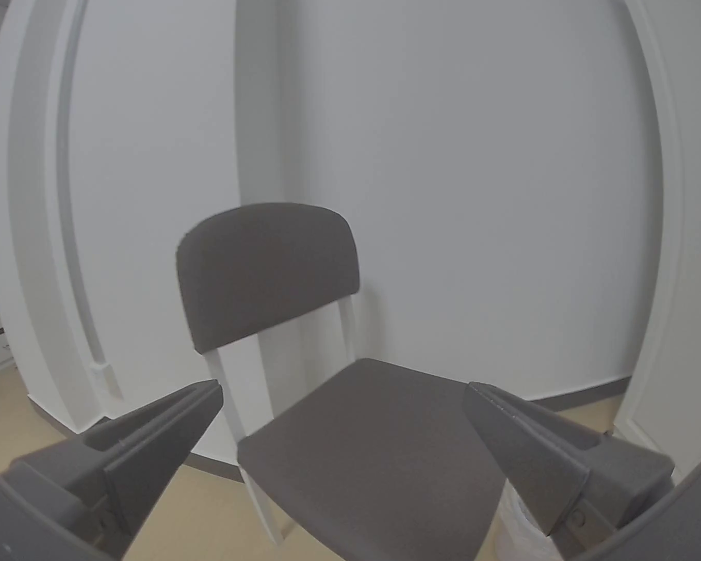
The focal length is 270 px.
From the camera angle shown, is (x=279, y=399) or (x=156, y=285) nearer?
(x=156, y=285)

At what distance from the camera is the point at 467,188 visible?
67.8 centimetres

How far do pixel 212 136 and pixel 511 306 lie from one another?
908 millimetres

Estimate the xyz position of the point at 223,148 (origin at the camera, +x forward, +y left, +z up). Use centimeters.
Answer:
(43.8, 24.2, 24.9)

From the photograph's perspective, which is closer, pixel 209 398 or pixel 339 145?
pixel 209 398

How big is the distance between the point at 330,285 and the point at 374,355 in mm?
404

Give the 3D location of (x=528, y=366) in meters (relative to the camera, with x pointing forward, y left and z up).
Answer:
(0.808, -0.611, -0.304)

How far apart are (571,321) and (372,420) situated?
781mm

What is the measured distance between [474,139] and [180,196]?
2.458 feet

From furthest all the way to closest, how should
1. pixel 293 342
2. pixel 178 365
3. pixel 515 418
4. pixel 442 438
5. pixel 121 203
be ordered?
pixel 293 342, pixel 178 365, pixel 121 203, pixel 442 438, pixel 515 418

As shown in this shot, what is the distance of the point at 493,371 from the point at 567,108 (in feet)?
2.84

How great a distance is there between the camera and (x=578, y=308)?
28.99 inches

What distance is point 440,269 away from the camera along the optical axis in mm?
749

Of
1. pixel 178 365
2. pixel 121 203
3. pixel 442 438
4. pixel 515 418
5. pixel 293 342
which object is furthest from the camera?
pixel 293 342

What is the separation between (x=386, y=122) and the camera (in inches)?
25.51

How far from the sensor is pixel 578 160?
2.001ft

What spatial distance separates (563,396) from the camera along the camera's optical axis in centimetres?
82.6

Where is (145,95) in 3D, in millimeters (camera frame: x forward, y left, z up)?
(412, 460, 406)

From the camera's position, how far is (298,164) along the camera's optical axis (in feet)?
2.31

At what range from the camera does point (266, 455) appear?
362 mm

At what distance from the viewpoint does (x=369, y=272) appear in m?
0.77

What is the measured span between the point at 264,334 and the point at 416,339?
46.5cm

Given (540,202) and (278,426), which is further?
(540,202)
